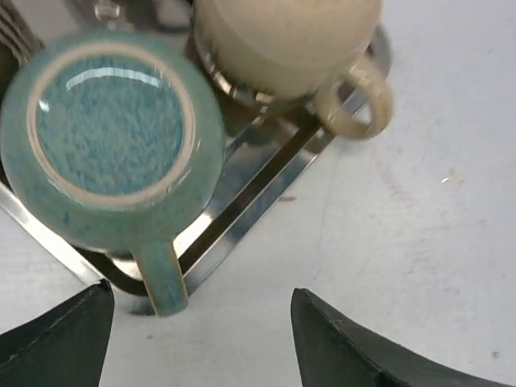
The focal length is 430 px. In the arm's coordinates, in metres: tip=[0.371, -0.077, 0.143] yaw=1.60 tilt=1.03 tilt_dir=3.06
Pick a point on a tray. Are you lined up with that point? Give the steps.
Tray: pixel (271, 150)
Spot straight below the gripper: (181, 298)
Gap right in the picture ≈ 0.062 m
Gap up in the picture ≈ 0.096 m
Picture right, in the arm's axes = (cos(yaw), sin(yaw)) = (cos(1.60), sin(1.60)) = (-0.029, 1.000)
Picture up, in the arm's axes = (-sin(yaw), cos(yaw)) = (-1.000, -0.029)
Move = gap right * picture right + gap up * picture up = 0.062 * (-0.029, 1.000) + 0.096 * (-1.000, -0.029) = (-0.098, 0.059) m
Target = tip + move = (0.371, -0.077) + (-0.098, 0.059) = (0.273, -0.018) m
Distance to move = sqrt((-0.098)^2 + 0.059^2) = 0.114 m
Lined up (within 0.02 m)? 0.114 >= 0.02, so no
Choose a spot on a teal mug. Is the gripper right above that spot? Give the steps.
Teal mug: pixel (112, 136)
Spot straight below the gripper: (181, 298)
Gap right in the picture ≈ -0.034 m
Gap up in the picture ≈ 0.067 m
Picture right, in the arm's axes = (cos(yaw), sin(yaw)) = (cos(1.60), sin(1.60)) = (-0.029, 1.000)
Picture up, in the arm's axes = (-sin(yaw), cos(yaw)) = (-1.000, -0.029)
Move = gap right * picture right + gap up * picture up = -0.034 * (-0.029, 1.000) + 0.067 * (-1.000, -0.029) = (-0.066, -0.036) m
Target = tip + move = (0.371, -0.077) + (-0.066, -0.036) = (0.305, -0.113) m
Distance to move = sqrt((-0.066)^2 + (-0.036)^2) = 0.075 m
Lined up (within 0.02 m)? 0.075 >= 0.02, so no
